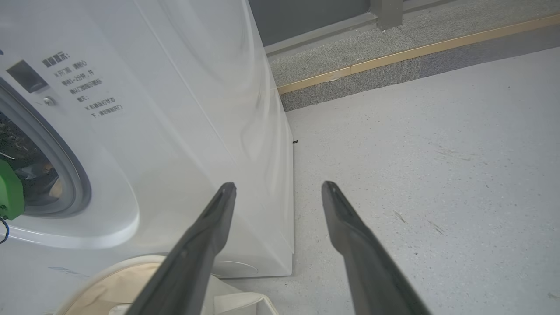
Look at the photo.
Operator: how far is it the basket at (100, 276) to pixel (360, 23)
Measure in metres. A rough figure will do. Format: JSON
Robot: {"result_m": 1.09}
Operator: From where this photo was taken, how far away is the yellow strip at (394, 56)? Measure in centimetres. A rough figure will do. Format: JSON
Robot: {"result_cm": 73}
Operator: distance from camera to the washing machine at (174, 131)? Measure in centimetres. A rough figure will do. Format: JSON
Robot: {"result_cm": 18}
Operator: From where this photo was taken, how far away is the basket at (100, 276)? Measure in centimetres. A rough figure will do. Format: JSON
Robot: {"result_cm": 35}
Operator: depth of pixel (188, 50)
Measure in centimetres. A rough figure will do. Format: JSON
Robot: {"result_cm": 20}
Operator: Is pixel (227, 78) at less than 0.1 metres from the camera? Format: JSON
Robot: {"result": false}
